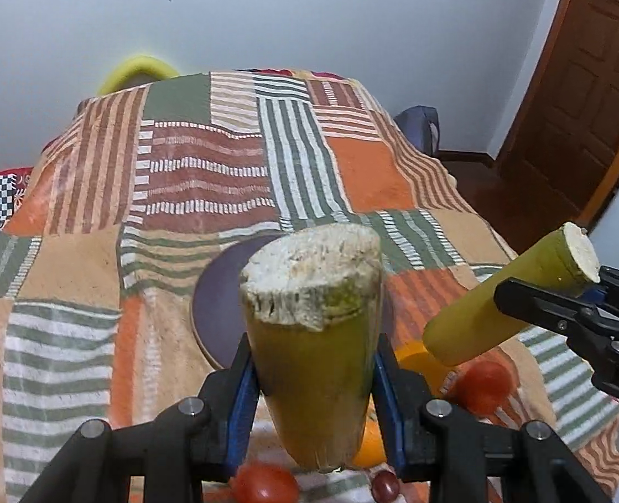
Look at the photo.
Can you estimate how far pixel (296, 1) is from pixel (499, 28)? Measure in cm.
approximately 119.0cm

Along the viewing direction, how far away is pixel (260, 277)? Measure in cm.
approximately 8.1cm

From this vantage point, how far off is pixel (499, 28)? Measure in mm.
approximately 1370mm

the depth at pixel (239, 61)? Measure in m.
approximately 1.154m

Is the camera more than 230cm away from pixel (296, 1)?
no

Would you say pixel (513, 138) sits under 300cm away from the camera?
yes

